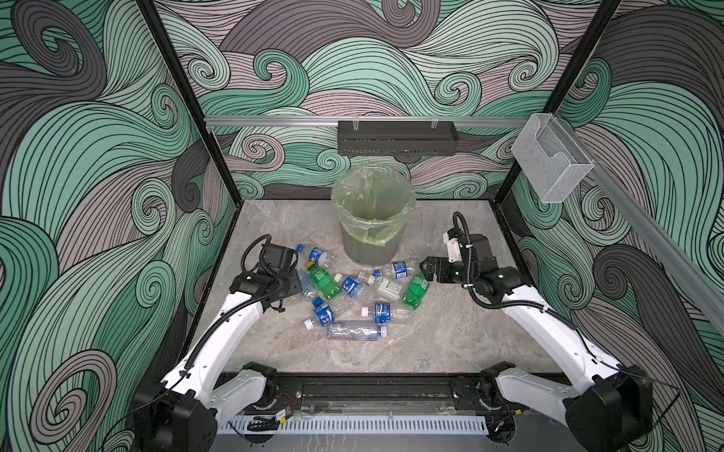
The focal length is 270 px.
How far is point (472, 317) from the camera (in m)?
0.896
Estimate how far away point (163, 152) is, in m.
0.797
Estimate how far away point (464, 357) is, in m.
0.816
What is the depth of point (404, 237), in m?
1.099
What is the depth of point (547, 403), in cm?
50.4
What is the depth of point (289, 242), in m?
1.093
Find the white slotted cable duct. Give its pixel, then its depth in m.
(322, 423), 0.711 m
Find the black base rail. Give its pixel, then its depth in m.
(307, 393), 0.764 m
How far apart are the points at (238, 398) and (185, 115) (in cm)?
85.8
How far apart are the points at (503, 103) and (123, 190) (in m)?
1.151
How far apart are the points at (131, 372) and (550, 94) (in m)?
1.469
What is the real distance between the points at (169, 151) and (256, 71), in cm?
36.2
